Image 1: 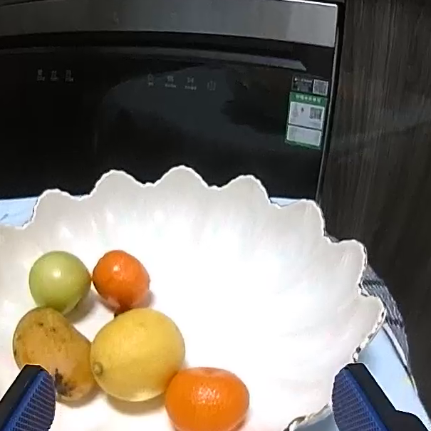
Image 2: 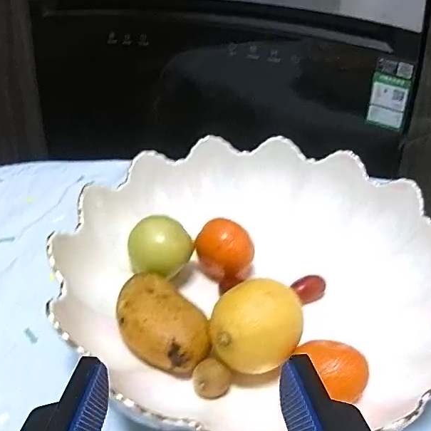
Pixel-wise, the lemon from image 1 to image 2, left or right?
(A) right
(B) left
A
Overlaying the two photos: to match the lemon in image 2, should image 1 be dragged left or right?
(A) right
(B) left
A
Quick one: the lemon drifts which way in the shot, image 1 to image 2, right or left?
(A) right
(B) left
A
